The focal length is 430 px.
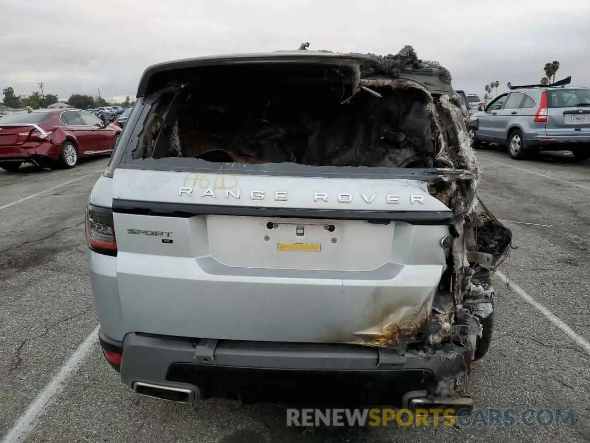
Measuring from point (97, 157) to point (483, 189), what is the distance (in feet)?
38.9

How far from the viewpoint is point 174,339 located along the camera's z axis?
1.96m

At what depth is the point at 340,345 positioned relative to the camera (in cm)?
193

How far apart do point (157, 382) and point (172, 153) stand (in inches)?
57.5

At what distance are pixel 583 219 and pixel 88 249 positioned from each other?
21.3ft

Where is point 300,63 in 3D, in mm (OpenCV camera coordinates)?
(24, -728, 2004)

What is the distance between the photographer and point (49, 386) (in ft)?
9.03

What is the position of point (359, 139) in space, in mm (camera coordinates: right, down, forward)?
(502, -634, 3365)

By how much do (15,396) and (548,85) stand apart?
1323cm

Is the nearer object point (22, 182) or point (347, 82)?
point (347, 82)

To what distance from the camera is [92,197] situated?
6.75 feet

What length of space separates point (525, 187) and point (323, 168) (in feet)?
25.6

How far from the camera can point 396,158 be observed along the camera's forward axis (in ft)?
10.2

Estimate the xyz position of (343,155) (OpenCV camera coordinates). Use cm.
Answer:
(39, -53, 346)

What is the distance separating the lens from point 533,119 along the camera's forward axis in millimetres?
10906

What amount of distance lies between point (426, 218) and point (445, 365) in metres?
0.66

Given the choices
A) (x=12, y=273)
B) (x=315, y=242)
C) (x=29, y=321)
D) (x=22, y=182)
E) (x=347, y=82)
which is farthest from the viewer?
(x=22, y=182)

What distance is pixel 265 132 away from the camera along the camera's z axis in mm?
3596

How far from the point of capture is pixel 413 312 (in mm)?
1896

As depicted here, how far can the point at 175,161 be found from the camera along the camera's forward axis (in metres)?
2.03

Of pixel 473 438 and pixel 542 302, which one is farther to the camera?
pixel 542 302

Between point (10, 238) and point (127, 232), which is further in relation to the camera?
point (10, 238)

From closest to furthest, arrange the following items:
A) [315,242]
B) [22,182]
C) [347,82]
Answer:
[315,242]
[347,82]
[22,182]
